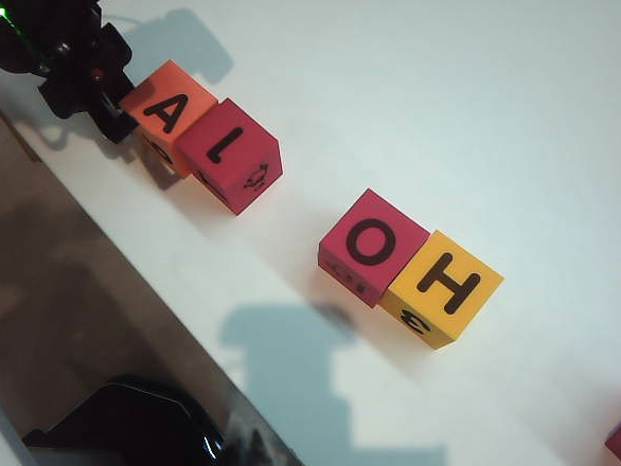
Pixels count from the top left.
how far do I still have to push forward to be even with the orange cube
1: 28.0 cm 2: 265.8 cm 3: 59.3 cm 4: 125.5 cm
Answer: 1: 28.0 cm
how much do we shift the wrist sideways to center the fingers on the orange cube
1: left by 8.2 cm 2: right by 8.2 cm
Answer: 1: left by 8.2 cm
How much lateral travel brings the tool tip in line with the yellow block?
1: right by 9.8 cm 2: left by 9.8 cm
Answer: 1: right by 9.8 cm
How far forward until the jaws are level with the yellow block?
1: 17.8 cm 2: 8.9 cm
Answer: 1: 17.8 cm
